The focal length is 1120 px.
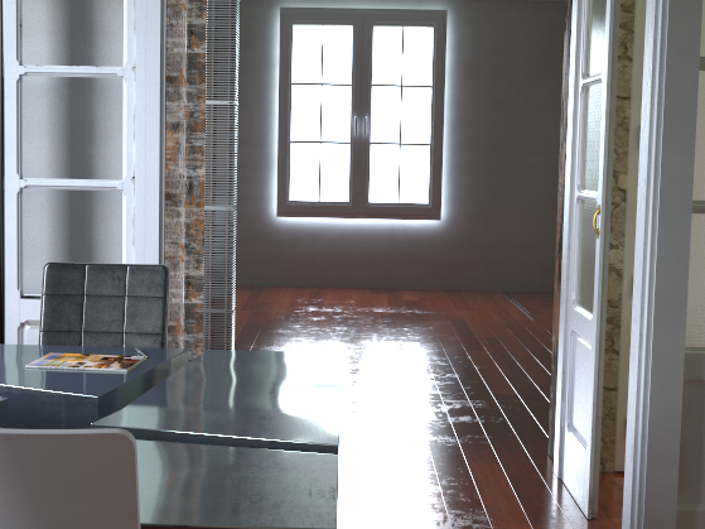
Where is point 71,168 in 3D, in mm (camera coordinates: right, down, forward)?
(-1171, -399, 4610)

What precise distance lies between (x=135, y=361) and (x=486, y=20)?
8003 millimetres

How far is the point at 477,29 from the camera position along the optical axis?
10.7m

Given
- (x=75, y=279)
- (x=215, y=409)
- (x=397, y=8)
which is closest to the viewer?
(x=215, y=409)

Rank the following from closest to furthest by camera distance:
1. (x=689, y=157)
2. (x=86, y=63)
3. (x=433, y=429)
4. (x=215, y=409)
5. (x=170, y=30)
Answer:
(x=215, y=409), (x=689, y=157), (x=170, y=30), (x=86, y=63), (x=433, y=429)

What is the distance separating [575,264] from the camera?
4434mm

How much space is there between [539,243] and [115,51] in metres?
6.93

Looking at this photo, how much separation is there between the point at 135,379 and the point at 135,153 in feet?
4.37

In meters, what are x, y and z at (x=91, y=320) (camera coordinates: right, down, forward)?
(-0.88, 0.19, 3.72)

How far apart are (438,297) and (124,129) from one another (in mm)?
6374

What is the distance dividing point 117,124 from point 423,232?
21.3ft

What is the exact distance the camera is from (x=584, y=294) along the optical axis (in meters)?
4.29

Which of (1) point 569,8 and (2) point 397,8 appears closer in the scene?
(1) point 569,8

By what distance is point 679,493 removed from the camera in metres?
3.53

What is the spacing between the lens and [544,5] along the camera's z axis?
10656 millimetres

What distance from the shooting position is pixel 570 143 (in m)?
4.49

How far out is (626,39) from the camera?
4.55 metres

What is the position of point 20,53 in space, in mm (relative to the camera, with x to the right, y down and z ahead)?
(-1270, -807, 4228)

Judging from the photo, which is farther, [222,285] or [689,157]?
[222,285]

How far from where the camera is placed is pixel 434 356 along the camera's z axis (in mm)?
7296

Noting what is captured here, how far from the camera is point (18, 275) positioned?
430 cm

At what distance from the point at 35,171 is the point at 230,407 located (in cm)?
219
